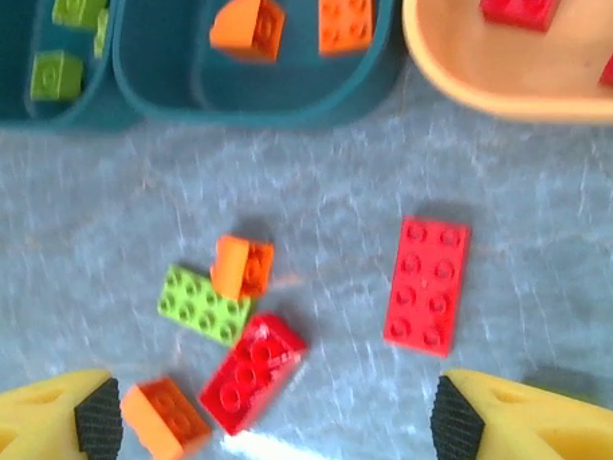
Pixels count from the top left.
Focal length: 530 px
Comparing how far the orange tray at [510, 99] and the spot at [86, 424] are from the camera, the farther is the orange tray at [510, 99].
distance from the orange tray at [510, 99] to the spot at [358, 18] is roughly 12.0 centimetres
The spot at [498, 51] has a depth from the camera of 26.6 centimetres.
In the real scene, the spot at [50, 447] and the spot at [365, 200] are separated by 24.2 centimetres, point to point.
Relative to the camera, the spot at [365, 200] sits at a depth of 29.5 centimetres.
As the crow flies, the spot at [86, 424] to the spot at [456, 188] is 23.2 centimetres.
